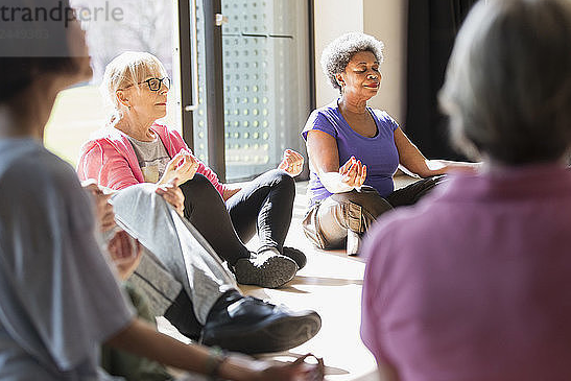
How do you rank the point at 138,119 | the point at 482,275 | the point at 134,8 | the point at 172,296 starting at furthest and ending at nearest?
1. the point at 134,8
2. the point at 138,119
3. the point at 172,296
4. the point at 482,275

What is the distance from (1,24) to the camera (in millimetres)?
1174

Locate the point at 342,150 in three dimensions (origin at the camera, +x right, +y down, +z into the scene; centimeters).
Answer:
(27, -19, 383)

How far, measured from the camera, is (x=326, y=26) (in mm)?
7450

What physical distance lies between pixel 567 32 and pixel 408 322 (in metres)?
0.37

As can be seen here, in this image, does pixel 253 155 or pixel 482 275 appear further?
pixel 253 155

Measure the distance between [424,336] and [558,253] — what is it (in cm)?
18

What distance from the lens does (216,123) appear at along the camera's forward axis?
596 centimetres

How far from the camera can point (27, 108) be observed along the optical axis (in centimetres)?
114

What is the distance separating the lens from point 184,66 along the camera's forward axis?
17.8 ft

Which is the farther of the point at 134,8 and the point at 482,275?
the point at 134,8

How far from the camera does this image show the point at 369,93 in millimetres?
3908

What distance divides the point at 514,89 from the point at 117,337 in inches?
24.3

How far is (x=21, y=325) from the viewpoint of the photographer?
1011 mm

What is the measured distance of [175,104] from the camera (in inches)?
213

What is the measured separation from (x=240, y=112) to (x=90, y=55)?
5.36 metres

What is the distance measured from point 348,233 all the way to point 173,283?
1.79 meters

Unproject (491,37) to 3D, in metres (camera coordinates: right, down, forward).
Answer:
(0.22, -0.17, 0.88)

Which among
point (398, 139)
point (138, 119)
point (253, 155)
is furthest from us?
point (253, 155)

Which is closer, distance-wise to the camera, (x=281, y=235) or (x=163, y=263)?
(x=163, y=263)

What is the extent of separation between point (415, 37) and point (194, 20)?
10.0ft

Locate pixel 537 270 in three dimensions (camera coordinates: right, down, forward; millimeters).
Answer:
(276, 88, 884)

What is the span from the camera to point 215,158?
235 inches
